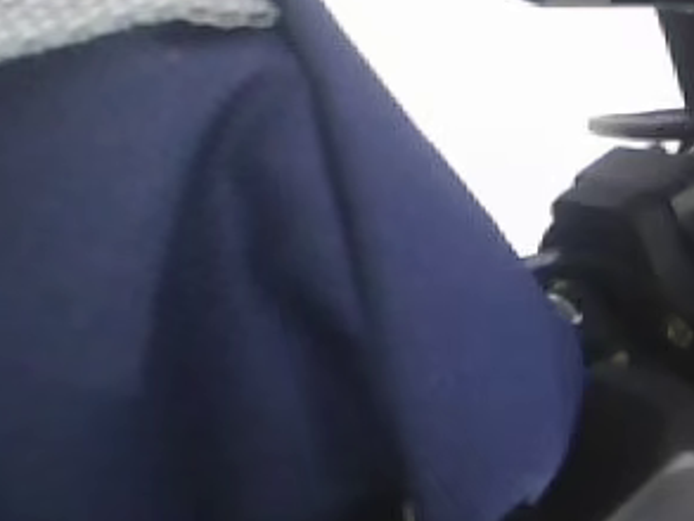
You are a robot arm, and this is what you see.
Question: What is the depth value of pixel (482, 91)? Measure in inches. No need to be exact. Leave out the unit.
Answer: 22

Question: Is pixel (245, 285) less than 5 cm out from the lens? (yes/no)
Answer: no

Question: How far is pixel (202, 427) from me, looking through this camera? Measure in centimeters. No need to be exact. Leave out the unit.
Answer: 11

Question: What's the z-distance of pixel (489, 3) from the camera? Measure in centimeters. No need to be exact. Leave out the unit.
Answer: 58

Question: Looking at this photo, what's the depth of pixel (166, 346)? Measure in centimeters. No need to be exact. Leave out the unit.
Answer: 11

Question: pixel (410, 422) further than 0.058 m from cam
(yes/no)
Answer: yes

